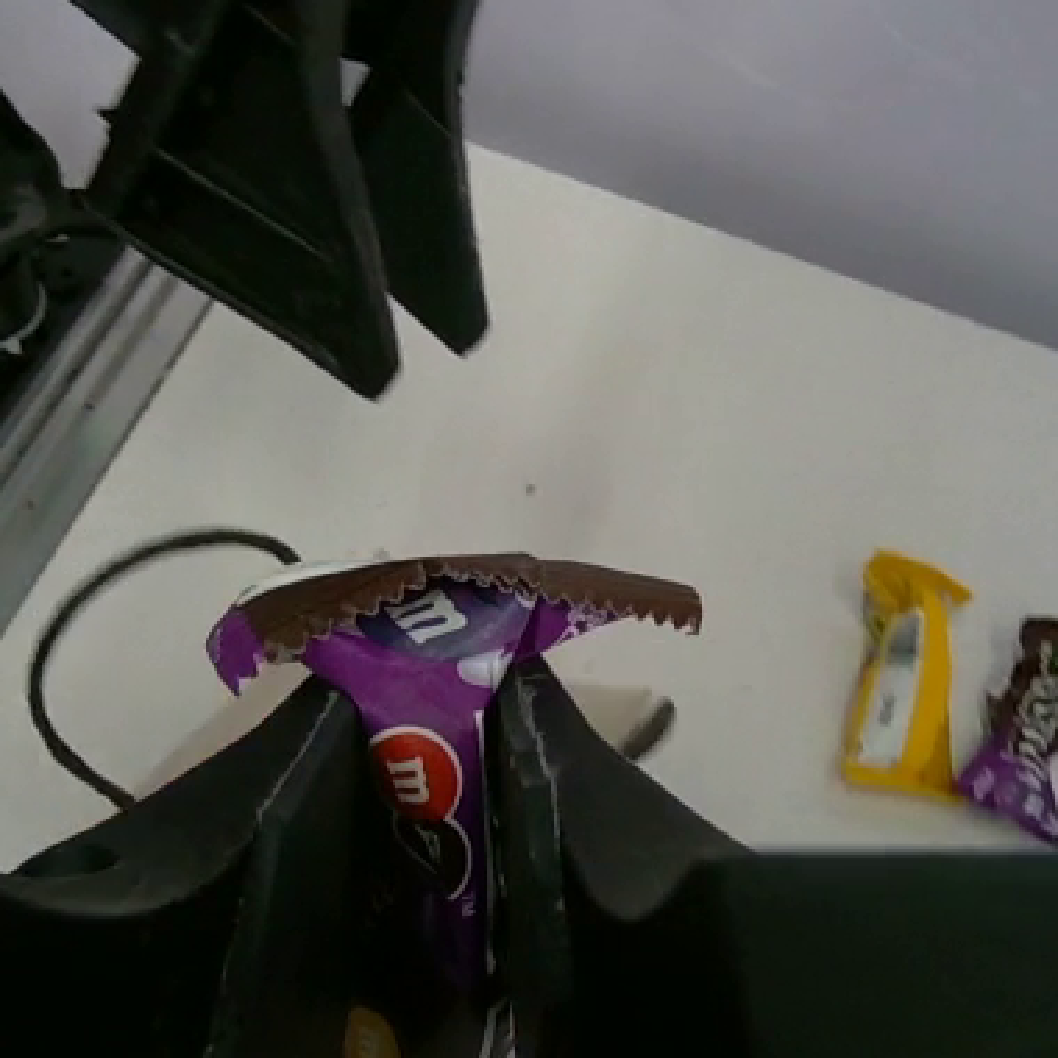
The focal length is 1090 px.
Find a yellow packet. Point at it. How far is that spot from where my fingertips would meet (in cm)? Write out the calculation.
Where the fingertips would meet: at (438, 667), depth ≈ 14.9 cm
Yellow packet: at (895, 739), depth ≈ 52.5 cm
Ahead = object depth - fingertip depth = 52.5 - 14.9 = 37.6 cm
Right of the fingertips ≈ 20.4 cm
Down from the fingertips ≈ 7.7 cm
Distance = sqrt(ahead^2 + right^2 + down^2) = sqrt(37.6^2 + 20.4^2 + 7.7^2) = 43.5 cm
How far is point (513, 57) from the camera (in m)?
0.72
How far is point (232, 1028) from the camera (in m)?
0.07
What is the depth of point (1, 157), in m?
0.48
